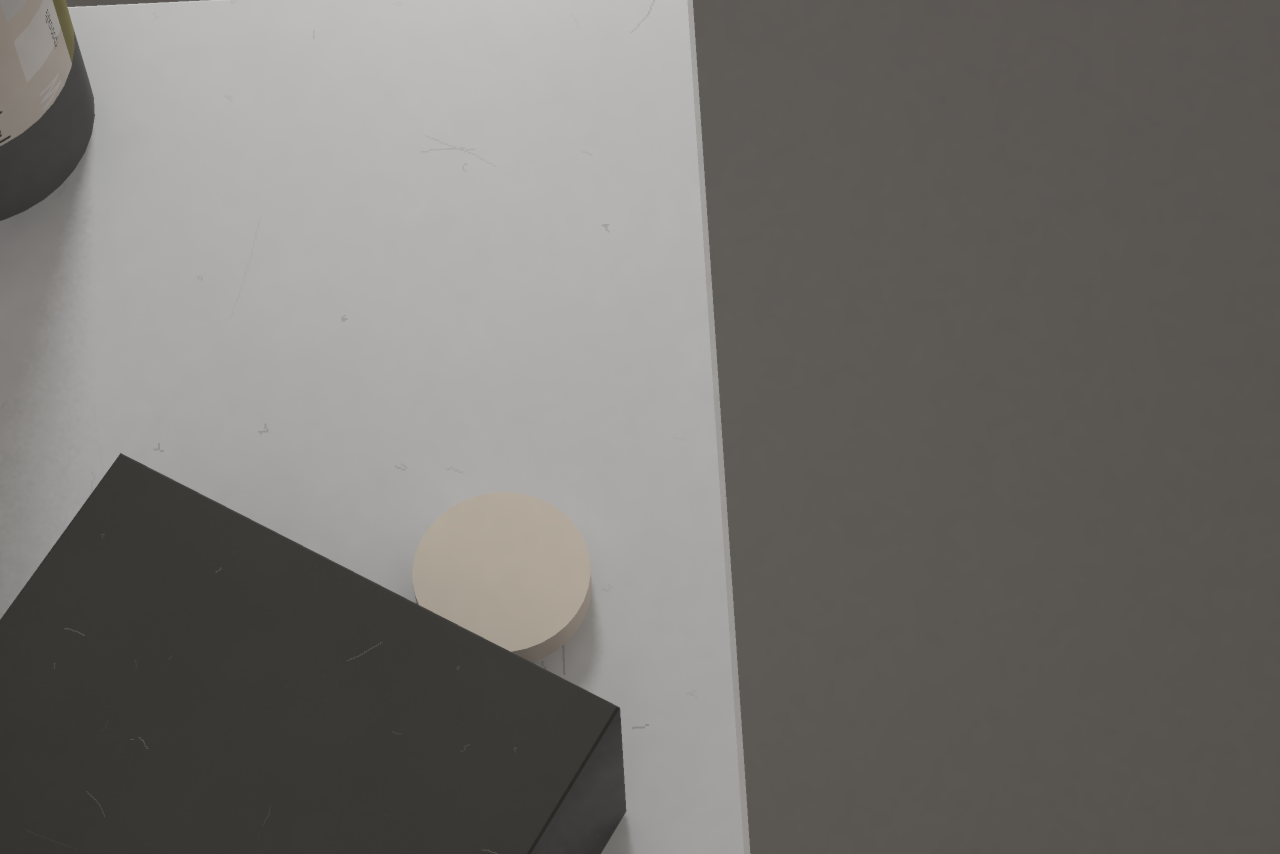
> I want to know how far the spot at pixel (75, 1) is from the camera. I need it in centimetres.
Depth: 212.8 centimeters.
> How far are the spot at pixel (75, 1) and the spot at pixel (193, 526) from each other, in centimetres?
Somewhere around 128.7 centimeters.
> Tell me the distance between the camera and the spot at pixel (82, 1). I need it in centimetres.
It's about 212.8 centimeters away.
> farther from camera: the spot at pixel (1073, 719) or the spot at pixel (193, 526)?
The more distant is the spot at pixel (1073, 719).
